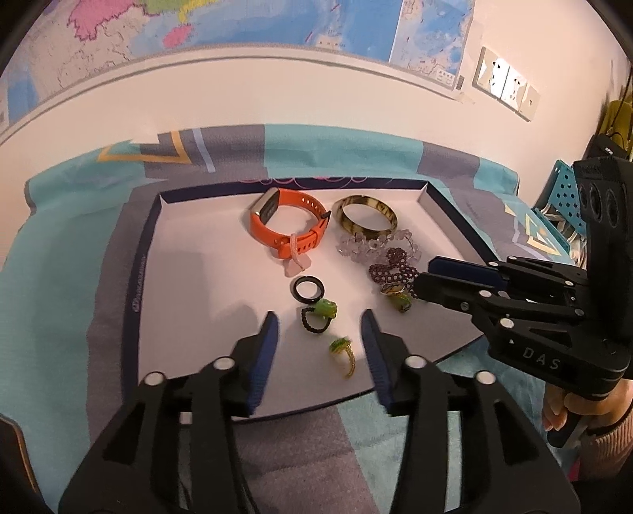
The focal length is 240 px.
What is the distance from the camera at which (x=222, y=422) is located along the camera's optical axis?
5.0 centimetres

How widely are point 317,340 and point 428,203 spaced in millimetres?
218

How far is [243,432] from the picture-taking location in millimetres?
102

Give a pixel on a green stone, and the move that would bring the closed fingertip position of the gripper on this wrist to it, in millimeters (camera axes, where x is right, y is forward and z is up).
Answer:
(340, 347), offset (13, 9, -21)

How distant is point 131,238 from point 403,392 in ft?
0.758

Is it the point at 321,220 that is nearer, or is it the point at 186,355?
the point at 186,355

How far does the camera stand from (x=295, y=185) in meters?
0.222

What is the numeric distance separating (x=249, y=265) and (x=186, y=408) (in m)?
0.124

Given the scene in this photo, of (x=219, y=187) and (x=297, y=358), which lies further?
(x=219, y=187)

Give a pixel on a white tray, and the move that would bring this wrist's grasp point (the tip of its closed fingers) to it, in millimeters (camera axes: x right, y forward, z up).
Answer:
(190, 300), offset (-88, 18, 4)

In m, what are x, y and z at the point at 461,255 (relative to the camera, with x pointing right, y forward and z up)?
(0.154, 0.231, 0.000)

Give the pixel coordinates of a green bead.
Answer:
(321, 310)

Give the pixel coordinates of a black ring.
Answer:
[309, 289]

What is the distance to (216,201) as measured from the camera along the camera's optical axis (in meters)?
0.204

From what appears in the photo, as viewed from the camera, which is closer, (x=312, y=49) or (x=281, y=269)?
(x=281, y=269)

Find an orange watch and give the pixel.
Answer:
(286, 229)

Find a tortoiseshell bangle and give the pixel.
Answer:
[365,216]

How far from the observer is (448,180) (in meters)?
0.396

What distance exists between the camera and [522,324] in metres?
0.078

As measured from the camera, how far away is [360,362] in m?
0.141

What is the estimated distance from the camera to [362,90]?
27.7 cm

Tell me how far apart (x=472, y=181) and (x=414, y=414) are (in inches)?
20.11

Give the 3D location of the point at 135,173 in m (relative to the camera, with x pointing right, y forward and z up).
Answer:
(-0.248, 0.246, 0.111)
